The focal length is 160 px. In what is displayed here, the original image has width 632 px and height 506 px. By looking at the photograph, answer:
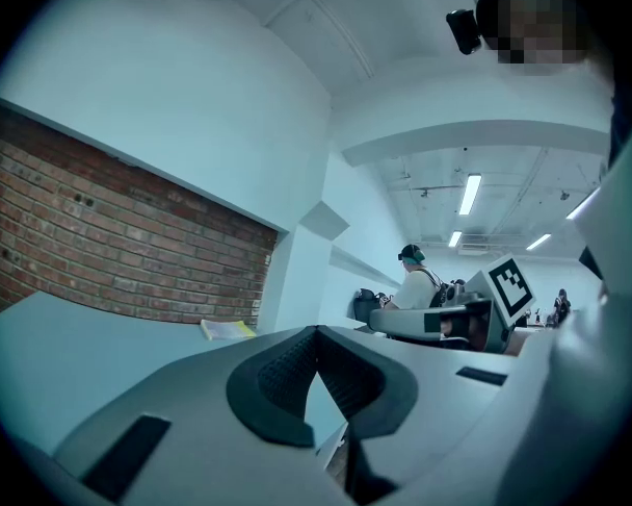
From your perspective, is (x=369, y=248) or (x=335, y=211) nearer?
(x=335, y=211)

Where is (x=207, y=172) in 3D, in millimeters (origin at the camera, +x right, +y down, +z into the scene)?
(-504, -373, 591)

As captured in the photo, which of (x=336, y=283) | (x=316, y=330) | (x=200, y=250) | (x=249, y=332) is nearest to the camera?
(x=316, y=330)

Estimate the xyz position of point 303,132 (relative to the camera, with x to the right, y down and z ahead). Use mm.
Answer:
(-97, -931, 1033)

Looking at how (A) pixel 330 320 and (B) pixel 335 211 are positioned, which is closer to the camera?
(B) pixel 335 211

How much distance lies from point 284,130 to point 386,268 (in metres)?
2.595

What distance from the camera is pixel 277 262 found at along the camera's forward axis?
1.023 m

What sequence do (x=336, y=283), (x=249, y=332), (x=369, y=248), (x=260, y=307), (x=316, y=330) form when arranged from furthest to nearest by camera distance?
1. (x=369, y=248)
2. (x=336, y=283)
3. (x=260, y=307)
4. (x=249, y=332)
5. (x=316, y=330)

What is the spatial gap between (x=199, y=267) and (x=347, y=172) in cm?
120.7

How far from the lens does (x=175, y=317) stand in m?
0.604

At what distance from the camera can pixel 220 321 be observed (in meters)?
0.799

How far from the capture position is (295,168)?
1.008 metres

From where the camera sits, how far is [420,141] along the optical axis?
0.819 m

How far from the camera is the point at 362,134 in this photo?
99.6 centimetres

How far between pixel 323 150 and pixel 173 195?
99.8 centimetres

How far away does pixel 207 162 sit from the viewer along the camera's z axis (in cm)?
58.2

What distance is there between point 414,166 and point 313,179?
212.1cm

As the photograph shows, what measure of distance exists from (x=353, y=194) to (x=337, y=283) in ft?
3.281

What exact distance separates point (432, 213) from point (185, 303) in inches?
174.07

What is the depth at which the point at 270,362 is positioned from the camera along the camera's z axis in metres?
0.064

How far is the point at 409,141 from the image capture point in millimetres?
850

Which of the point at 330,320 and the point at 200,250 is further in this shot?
the point at 330,320

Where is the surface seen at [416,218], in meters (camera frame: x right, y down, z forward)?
(2.490, -0.852, 3.479)
